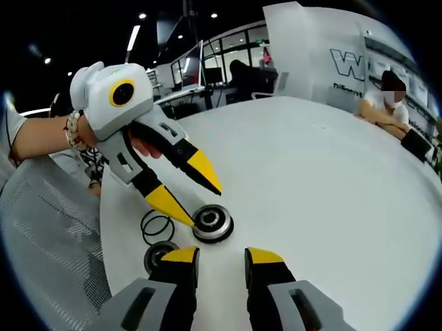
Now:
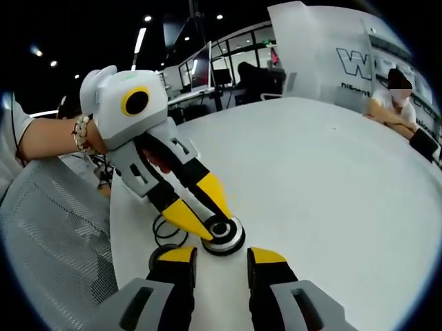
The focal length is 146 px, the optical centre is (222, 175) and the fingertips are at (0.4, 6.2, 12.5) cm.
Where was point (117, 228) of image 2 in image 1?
[107, 227]
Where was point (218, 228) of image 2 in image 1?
[208, 217]
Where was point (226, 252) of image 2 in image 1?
[214, 240]
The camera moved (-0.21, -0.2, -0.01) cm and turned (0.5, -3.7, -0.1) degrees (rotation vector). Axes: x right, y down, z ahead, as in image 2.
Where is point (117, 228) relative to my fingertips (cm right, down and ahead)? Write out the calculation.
Same point in image 1: (107, 227)
Lens distortion: too large to triangulate
Estimated depth ≈ 16.6 cm
Right of the camera ≈ -15.6 cm
Down from the camera ≈ 7.9 cm
Offset = (right, down, depth) - fingertips = (-15.6, 7.9, 16.6) - (0.4, 6.2, 12.5) = (-16.0, 1.7, 4.1) cm
Between the fingers? no
